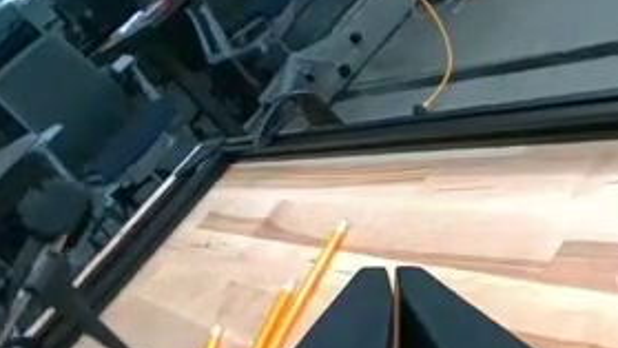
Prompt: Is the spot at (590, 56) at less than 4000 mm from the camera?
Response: yes

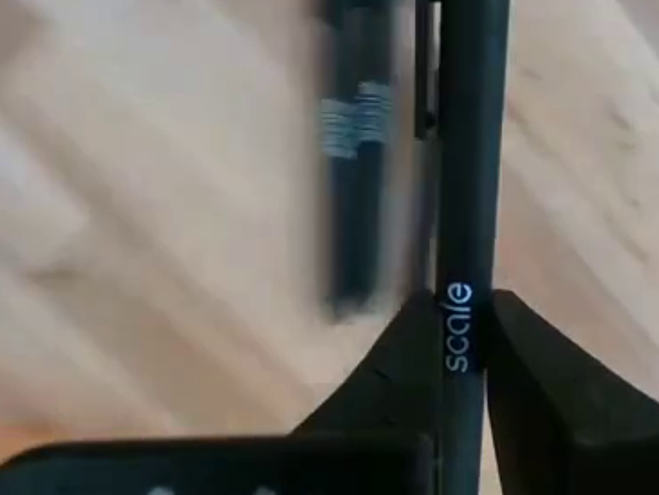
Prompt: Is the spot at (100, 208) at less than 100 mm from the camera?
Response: no

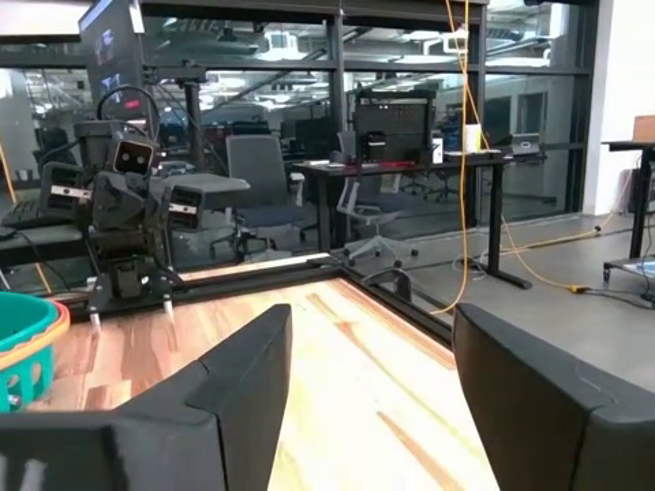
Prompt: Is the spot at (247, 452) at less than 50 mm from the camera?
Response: no

